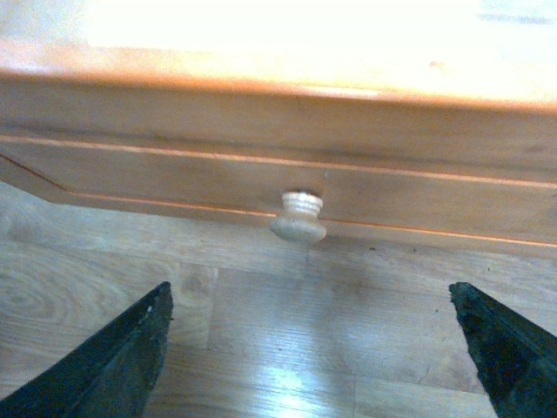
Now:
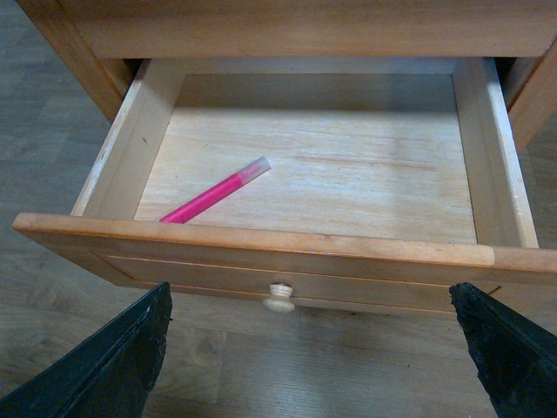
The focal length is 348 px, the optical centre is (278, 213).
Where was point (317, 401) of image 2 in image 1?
[326, 349]
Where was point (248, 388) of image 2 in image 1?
[244, 333]
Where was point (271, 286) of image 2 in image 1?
[287, 196]
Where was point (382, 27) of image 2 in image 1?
out of view
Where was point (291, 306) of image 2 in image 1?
[322, 230]
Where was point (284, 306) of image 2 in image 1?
[309, 231]
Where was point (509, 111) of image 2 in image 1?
out of view
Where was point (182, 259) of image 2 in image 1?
[112, 136]
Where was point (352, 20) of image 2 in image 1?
out of view
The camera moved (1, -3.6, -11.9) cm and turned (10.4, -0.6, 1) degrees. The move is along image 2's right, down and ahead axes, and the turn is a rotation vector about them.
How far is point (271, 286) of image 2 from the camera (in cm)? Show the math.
In image 1: (287, 196)
Lens distortion: small
With the camera's turn undone = (287, 196) rotated by (-10.4, 0.6, -1) degrees = (291, 259)
Shift in y = 259 - 286 = -27 px
Pixels from centre = 259 - 213 = 46 px
Depth = (focal length × move down - pixels from centre × move ahead) / shift = (348 × (-3.6) - 46 × (-11.9)) / (-27) = (-1252.8 - (-547.4)) / (-27) = -705.4 / (-27) = 26.1 cm
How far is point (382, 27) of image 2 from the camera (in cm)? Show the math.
In image 1: out of view, so can't triangulate
Depth ≈ 25.7 cm
